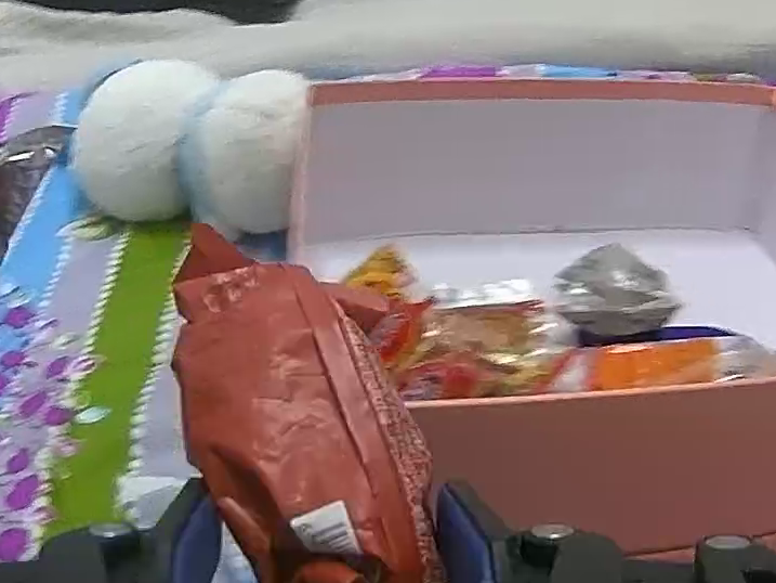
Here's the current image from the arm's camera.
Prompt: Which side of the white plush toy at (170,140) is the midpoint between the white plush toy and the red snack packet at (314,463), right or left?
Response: right

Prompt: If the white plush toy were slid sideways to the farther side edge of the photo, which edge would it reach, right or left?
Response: right

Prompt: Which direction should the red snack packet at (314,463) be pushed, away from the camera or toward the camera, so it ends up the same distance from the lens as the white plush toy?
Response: away from the camera

